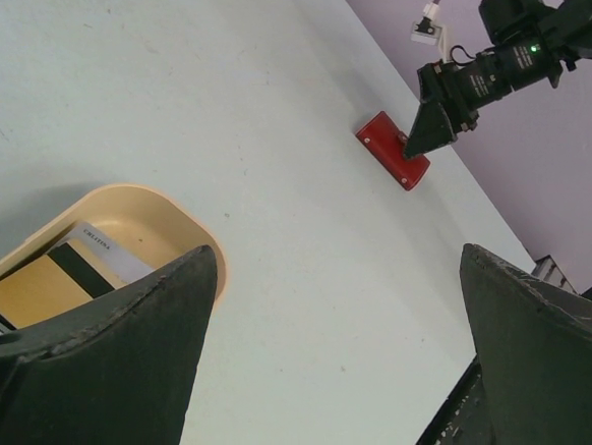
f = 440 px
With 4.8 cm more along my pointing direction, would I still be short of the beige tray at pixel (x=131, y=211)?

yes

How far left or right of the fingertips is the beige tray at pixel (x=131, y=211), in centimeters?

14.1 cm to the left.

